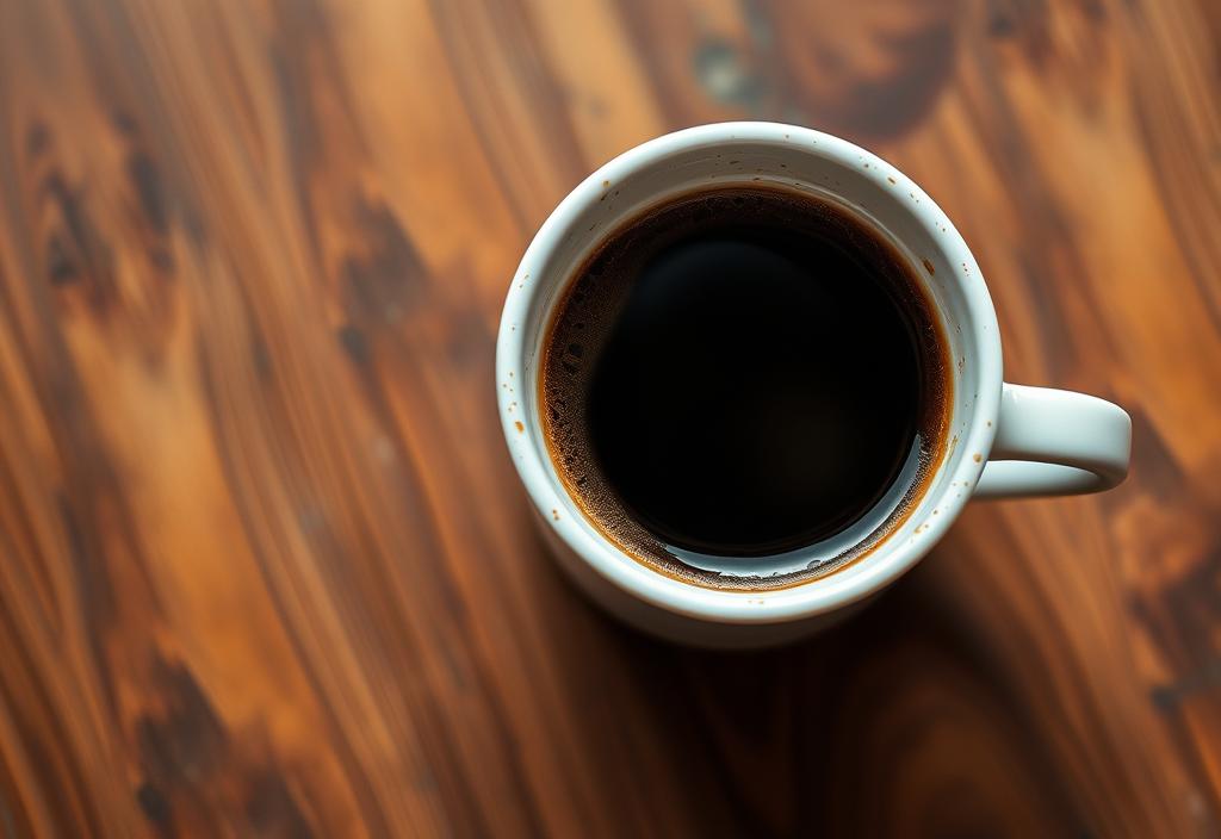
The z-distance from the camera to the mug handle is 27.5 cm.
In camera coordinates, the coffee mug seen at (965, 312) has a depth of 27.9 cm.
The 3D distance between the mug rim seen at (793, 594) and the coffee mug seen at (965, 312) comes to 5.6 cm.
The distance from the black coffee seen at (747, 387) to the spot at (1200, 553) is 10.0 cm.
The camera is separated from the spot at (1163, 454) by 33.8 cm.
